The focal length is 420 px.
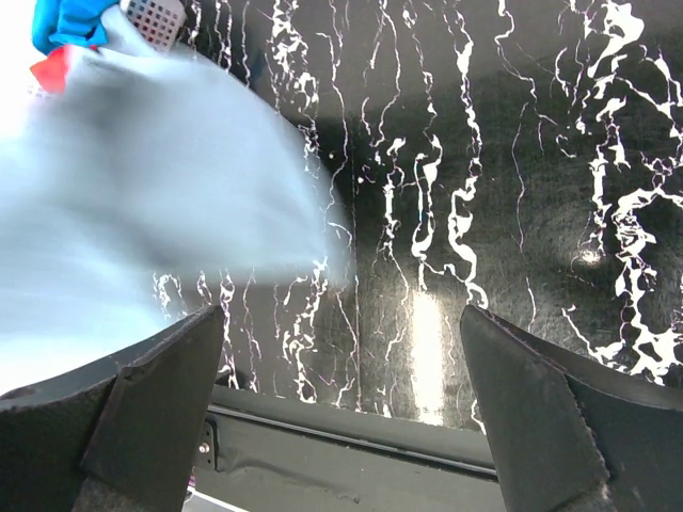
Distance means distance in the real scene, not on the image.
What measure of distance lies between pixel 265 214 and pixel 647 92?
38.4cm

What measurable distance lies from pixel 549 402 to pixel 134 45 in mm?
606

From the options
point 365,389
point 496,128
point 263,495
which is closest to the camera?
point 496,128

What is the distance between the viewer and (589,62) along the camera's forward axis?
340 mm

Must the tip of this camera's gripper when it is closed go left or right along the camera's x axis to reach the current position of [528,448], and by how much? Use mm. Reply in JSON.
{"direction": "right", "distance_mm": 44}

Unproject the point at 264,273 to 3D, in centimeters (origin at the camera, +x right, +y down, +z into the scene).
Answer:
(-10.4, 1.7, 53.4)

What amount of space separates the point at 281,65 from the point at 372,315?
0.32m

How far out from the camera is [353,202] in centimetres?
46.1

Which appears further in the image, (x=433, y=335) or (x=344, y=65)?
(x=344, y=65)

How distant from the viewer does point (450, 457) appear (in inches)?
16.50

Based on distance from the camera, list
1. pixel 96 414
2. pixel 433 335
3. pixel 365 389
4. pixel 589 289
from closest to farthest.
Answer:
pixel 96 414 < pixel 589 289 < pixel 433 335 < pixel 365 389

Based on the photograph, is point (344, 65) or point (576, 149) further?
point (344, 65)

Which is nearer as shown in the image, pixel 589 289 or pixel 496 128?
pixel 589 289

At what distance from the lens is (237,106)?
521 millimetres

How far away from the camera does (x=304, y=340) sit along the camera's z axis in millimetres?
502

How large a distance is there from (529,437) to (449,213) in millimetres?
326

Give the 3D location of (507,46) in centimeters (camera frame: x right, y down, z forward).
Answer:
(14.6, -19.3, 37.3)

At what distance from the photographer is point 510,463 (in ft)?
0.35

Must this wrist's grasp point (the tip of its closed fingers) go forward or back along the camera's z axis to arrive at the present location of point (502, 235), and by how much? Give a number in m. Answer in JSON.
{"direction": "forward", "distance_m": 0.231}

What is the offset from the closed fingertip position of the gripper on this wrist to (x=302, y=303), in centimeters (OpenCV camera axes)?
(-5.0, 3.2, 35.3)

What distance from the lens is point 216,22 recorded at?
570mm

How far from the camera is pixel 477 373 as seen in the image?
13.4 cm

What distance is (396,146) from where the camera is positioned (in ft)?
1.42

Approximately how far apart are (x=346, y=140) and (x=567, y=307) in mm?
279

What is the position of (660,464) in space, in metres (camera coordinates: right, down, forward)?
(0.044, 0.028, 0.057)

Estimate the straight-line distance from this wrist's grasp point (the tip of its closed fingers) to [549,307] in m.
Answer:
0.28

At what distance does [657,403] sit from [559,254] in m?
0.32
